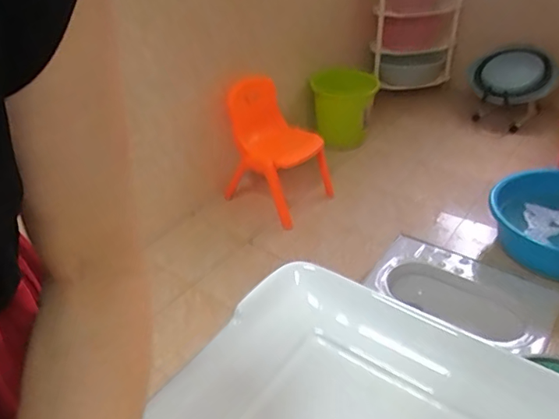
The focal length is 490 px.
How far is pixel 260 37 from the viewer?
6.571ft

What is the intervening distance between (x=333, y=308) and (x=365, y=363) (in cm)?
5.8

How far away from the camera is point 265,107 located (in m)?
1.925

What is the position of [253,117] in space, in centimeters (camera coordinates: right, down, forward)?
(-10.2, -36.0, 191.9)

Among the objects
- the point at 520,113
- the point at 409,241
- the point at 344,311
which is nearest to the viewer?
the point at 344,311

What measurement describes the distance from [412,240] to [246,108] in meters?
0.804

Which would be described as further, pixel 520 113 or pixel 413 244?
pixel 520 113

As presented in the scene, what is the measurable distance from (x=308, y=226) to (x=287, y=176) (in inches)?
8.56

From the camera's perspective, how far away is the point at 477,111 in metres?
2.490

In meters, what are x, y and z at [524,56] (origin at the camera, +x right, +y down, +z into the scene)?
(1.095, -0.688, 2.269)

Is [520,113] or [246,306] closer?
[246,306]

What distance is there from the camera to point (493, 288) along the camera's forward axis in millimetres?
1714

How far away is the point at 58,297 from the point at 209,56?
1665 mm

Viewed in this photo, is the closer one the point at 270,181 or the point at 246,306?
the point at 246,306

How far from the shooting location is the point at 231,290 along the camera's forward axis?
178.8cm

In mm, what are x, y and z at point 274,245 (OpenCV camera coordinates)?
(-21, 134, 1809)

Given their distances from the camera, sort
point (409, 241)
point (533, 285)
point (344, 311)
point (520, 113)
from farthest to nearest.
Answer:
point (520, 113)
point (409, 241)
point (533, 285)
point (344, 311)

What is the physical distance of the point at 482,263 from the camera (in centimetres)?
173.7

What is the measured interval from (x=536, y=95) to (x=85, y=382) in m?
2.498

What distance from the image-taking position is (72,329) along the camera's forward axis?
0.283 metres

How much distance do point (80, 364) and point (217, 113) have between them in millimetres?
1725

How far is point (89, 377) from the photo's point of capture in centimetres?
27.0

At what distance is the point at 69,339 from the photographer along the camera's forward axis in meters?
0.281
